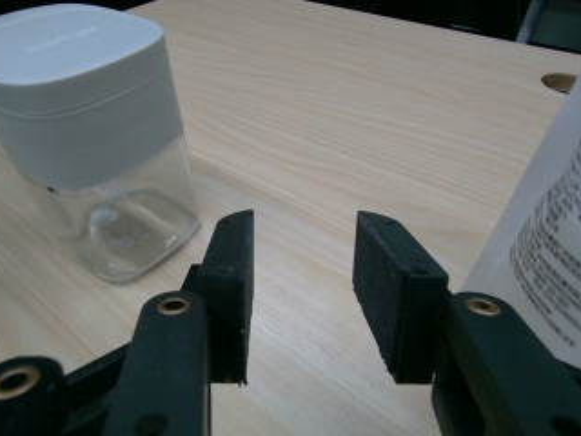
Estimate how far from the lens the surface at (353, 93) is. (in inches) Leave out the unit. 14
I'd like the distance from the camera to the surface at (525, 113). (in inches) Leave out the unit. 14
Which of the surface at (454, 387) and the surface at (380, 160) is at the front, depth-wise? surface at (454, 387)
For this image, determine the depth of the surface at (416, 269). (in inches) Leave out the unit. 3
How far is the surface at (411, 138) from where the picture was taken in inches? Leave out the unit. 12
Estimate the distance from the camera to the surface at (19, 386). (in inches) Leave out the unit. 2
